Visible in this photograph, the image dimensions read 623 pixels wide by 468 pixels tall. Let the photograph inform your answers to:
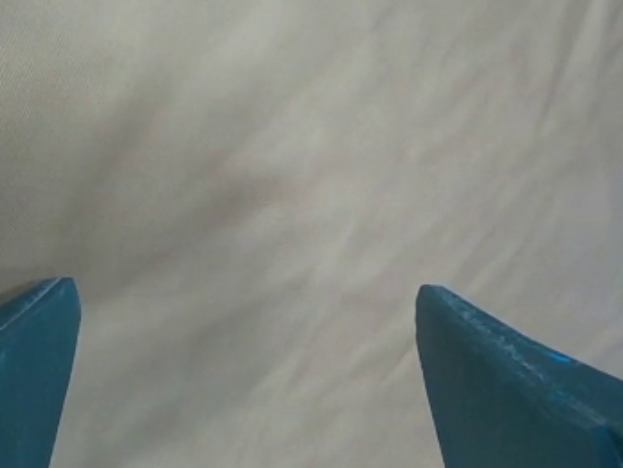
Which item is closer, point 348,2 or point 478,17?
point 348,2

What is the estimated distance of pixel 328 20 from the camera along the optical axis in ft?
0.546

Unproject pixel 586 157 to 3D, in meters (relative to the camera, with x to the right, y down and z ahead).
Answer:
(0.094, -0.026, 0.250)

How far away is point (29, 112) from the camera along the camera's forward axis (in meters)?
0.135

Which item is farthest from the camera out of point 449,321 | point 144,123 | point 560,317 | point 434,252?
point 560,317

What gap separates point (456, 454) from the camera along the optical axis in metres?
0.126

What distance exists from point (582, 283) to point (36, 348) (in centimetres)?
22.2

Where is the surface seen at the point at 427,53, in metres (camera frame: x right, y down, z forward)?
(0.030, -0.048, 0.189)

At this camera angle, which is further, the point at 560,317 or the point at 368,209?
the point at 560,317

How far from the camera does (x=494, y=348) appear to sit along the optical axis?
0.353ft

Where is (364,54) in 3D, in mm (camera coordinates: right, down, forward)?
(13, -45, 177)

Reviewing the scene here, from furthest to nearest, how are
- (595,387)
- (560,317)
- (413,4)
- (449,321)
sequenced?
(560,317) → (413,4) → (449,321) → (595,387)

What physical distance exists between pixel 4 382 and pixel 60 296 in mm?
32

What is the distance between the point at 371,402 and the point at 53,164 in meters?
0.138

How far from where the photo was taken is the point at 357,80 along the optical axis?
179 mm

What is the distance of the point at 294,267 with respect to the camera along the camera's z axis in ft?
0.631

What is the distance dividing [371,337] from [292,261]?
4.7 centimetres

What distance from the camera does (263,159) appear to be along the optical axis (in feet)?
0.564

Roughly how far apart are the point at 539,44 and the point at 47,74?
145 millimetres

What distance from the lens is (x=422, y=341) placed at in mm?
149

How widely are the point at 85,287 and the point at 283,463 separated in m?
0.099

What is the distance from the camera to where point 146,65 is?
145 millimetres

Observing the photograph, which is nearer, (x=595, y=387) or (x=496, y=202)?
(x=595, y=387)
